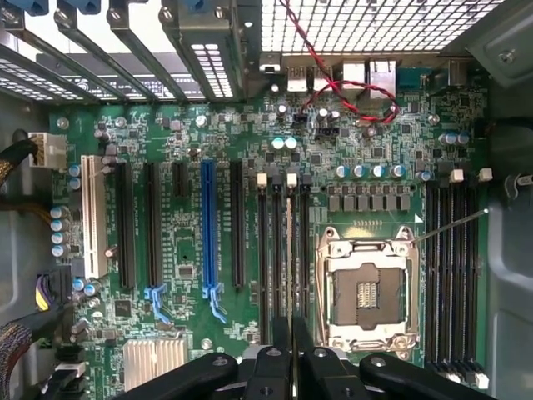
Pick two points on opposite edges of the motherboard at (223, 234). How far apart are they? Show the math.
True size ≈ 31.9 cm
Opposite edges: (52, 240), (486, 226)
Size in pixels = √((486 - 52)² + (240 - 226)²) = 434 px
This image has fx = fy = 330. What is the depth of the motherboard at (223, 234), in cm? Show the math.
Distance = focal length · true size / size in pixels = 330 · 31.9 / 434 = 24.3 cm
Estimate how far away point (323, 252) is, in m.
0.243
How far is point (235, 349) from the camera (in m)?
0.246
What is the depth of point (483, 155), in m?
0.244
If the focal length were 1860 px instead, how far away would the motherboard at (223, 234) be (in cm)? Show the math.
Distance = focal length · true size / size in pixels = 1860 · 31.9 / 434 = 136.7 cm
